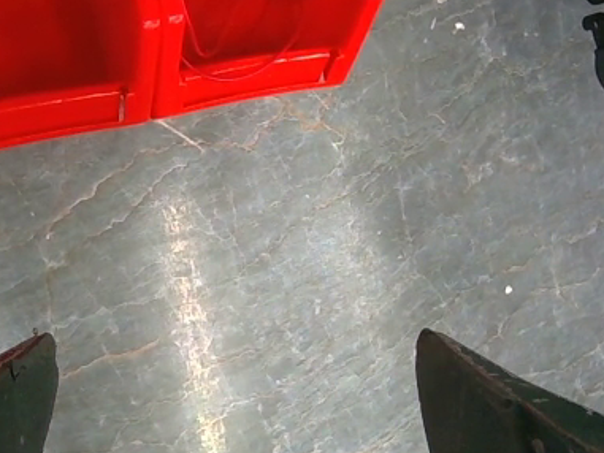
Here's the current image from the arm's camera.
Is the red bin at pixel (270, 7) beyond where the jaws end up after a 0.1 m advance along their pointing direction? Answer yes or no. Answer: Yes.
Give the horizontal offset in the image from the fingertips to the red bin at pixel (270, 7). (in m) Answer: Best guess: 0.020 m right.
